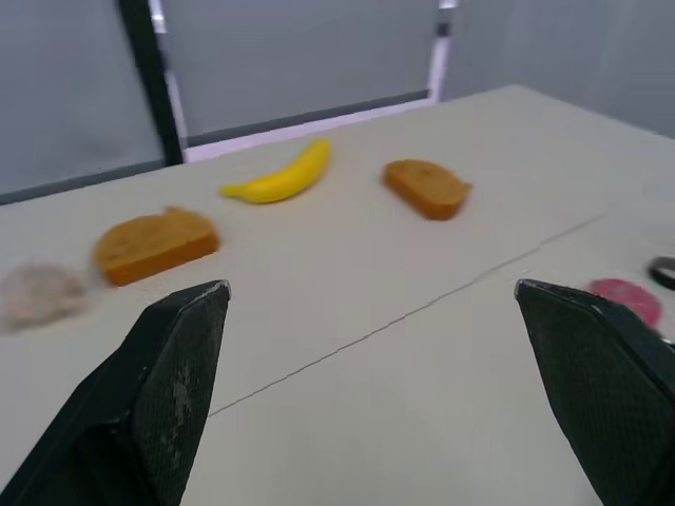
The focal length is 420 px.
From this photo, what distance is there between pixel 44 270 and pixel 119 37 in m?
0.55

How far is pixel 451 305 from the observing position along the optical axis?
15.39 inches

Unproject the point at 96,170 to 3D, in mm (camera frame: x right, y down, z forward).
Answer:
(-500, -175, 854)

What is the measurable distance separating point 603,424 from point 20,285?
476 millimetres

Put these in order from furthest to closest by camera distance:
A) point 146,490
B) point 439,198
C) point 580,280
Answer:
1. point 439,198
2. point 580,280
3. point 146,490

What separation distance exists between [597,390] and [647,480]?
0.01 meters

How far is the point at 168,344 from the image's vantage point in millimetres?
67

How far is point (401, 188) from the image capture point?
21.03 inches

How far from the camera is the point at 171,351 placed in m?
0.07

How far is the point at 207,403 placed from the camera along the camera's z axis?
0.09 metres

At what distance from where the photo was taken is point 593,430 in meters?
0.07

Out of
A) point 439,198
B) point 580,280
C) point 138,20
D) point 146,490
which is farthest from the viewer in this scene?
point 138,20

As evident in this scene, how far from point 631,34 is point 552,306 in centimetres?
114.3

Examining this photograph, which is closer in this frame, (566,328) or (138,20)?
(566,328)

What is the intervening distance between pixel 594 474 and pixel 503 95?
2.944 feet

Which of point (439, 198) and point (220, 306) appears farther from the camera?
point (439, 198)

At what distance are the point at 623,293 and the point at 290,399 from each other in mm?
317

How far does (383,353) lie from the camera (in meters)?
0.35

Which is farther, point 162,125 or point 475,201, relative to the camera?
point 162,125

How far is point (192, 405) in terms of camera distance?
76 millimetres

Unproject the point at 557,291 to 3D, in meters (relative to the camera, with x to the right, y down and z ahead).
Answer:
(0.047, 0.008, 0.087)

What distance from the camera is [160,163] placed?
3.031 feet

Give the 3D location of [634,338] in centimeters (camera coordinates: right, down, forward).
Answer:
(4.8, 1.4, 6.6)
